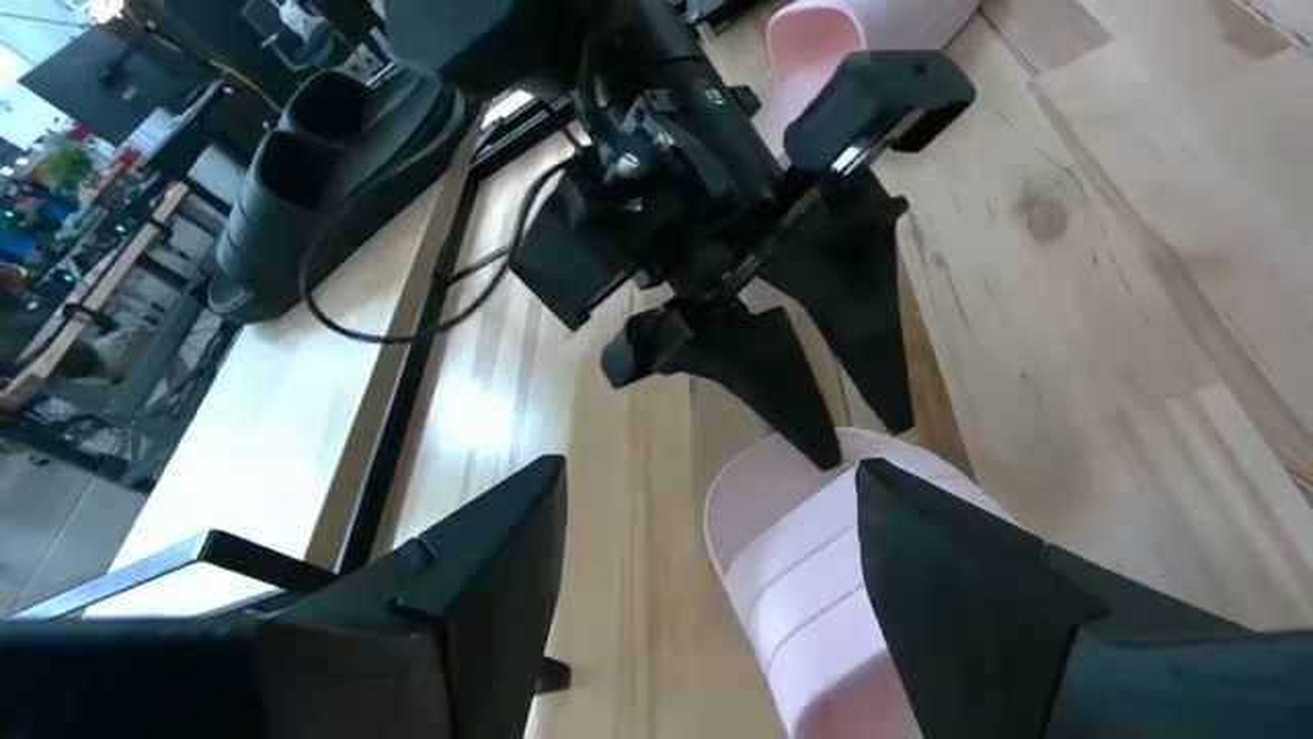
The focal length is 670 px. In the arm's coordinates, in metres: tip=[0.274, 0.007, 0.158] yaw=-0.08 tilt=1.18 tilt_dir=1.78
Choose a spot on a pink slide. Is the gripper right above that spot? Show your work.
Pink slide: at (801, 647)
Going straight down, the gripper lands at: (1002, 731)
Error right in the image ≈ -0.038 m
Error up in the image ≈ 0.017 m
Image right, in the arm's axes = (cos(yaw), sin(yaw)) = (cos(-0.08), sin(-0.08)) = (0.997, -0.080)
Image up, in the arm's axes = (-sin(yaw), cos(yaw)) = (0.080, 0.997)
Move = error right × image right + error up × image up = -0.038 × (0.997, -0.080) + 0.017 × (0.080, 0.997) = (-0.037, 0.020) m
Goal = tip + move = (0.274, 0.007) + (-0.037, 0.020) = (0.237, 0.027) m
Distance to move = √((-0.037)² + 0.020²) = 0.042 m
Lined up (within 0.02 m)? 0.042 ≥ 0.02, so no
